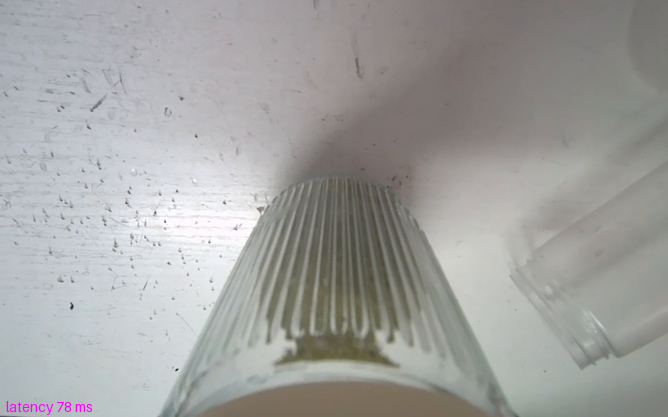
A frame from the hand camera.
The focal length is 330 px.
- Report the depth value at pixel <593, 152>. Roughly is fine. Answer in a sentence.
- Looking through the camera, pixel <593, 152> is about 7 in away.
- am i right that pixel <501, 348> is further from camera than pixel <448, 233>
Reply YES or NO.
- YES
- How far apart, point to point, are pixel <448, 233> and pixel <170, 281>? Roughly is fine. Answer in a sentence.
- Pixel <448, 233> and pixel <170, 281> are 6 in apart.
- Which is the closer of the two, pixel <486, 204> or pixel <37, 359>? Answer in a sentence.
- Weighing pixel <486, 204> against pixel <37, 359> for camera distance, the nearer is pixel <486, 204>.
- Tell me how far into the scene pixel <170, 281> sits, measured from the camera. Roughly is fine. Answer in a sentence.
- By my estimate, pixel <170, 281> is 7 in from the camera.
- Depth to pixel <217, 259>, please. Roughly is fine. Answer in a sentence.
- From where the picture was taken, pixel <217, 259> is about 7 in away.
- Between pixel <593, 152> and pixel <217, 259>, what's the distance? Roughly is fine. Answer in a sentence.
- A straight line from pixel <593, 152> to pixel <217, 259> would be 8 in long.
